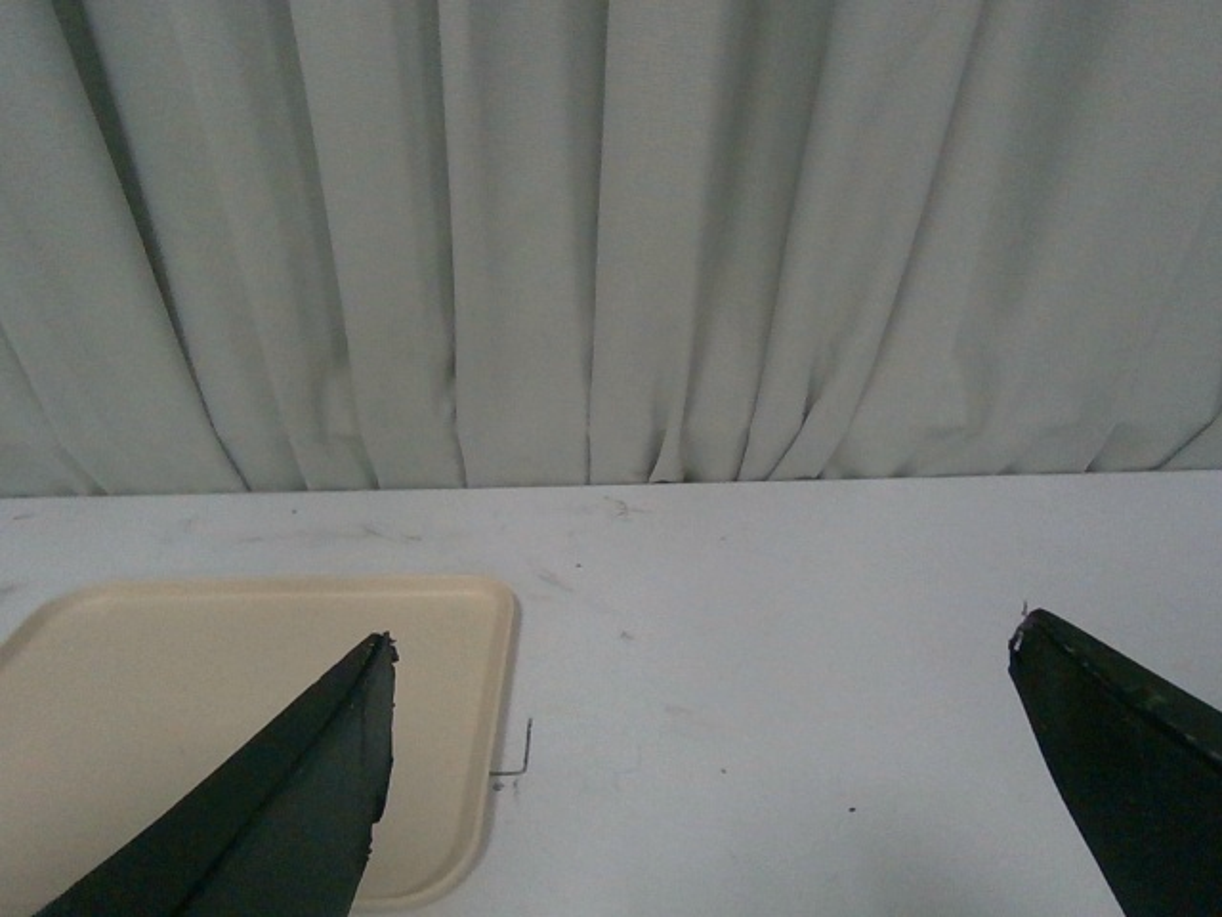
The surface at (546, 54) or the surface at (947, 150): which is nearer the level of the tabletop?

The surface at (947, 150)

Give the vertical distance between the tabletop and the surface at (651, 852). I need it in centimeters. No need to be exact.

0cm

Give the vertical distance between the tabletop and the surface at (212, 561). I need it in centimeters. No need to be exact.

0cm

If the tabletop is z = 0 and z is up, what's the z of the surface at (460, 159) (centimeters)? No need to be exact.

26cm

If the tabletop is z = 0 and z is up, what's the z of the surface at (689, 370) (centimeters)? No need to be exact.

11cm

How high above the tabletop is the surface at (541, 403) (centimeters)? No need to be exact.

8cm

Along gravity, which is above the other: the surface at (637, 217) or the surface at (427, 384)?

The surface at (637, 217)

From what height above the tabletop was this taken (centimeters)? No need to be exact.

33cm

